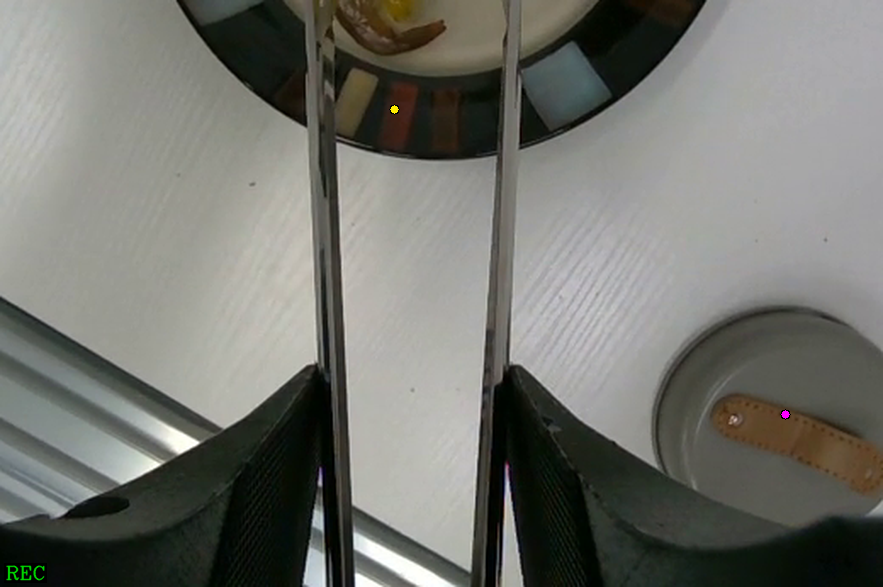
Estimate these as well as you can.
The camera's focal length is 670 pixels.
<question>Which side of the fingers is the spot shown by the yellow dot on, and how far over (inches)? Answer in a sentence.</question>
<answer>With respect to the gripper tips, the lateral displacement of the spot shown by the yellow dot is 0.3 in to the left.</answer>
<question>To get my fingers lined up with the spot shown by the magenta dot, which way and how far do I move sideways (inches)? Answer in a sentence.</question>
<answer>Laterally, the spot shown by the magenta dot lies away from the gripper tips by 6.1 in to the right.</answer>
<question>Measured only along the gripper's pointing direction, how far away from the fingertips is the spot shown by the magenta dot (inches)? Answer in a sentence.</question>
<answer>For the fingertips to be even with the spot shown by the magenta dot, the arm must advance 2.2 in.</answer>
